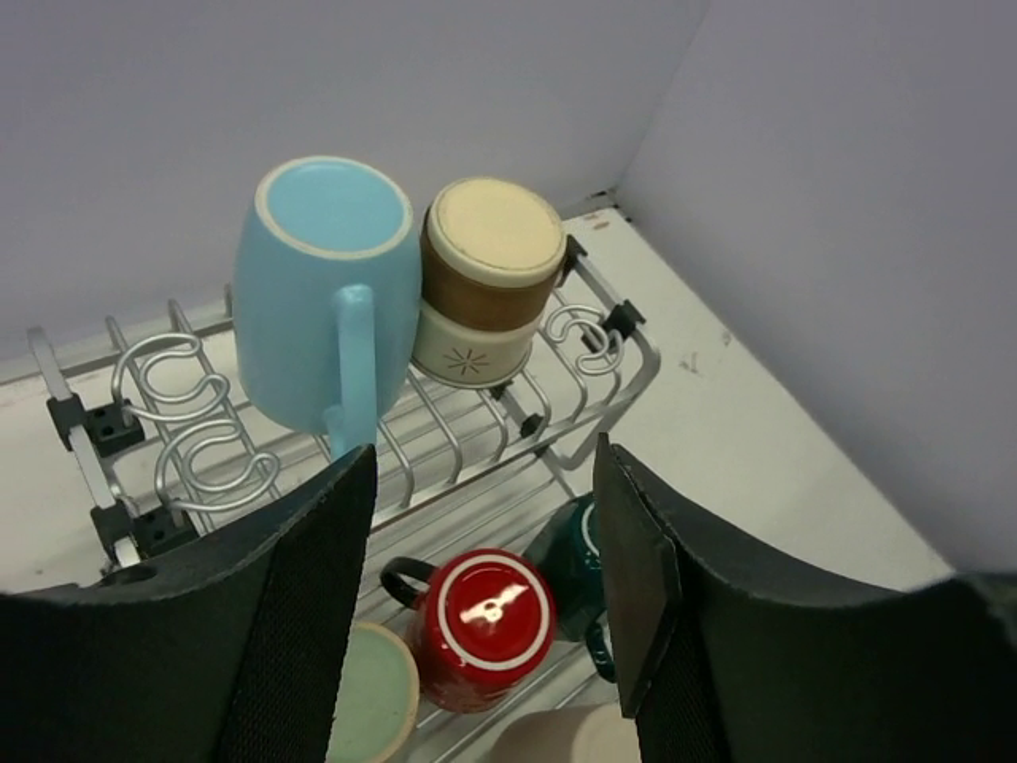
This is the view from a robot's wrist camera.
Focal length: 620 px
Which way, leftward or rightward in the camera's view, must the dark teal cup near (563, 552) be slid to knock into the mint green cup near (378, 690)?
leftward

With a dark bar growing down from the image's top, would the red cup near (482, 628) stay uncovered longer than the light blue mug?
yes

Would an on-camera flash light the light blue mug more strongly than the dark teal cup near (563, 552)?
yes

After trading the spots of the light blue mug and the dark teal cup near (563, 552), which way would the dark teal cup near (563, 552) have moved in the picture, right or left?
left

The light blue mug sits toward which compass direction, east or west, if this photo was taken with the camera level and looking south?
east

With fake shallow focus locked on the nearest part of the scene, which of the red cup near (482, 628) or the light blue mug would look softer?
the red cup

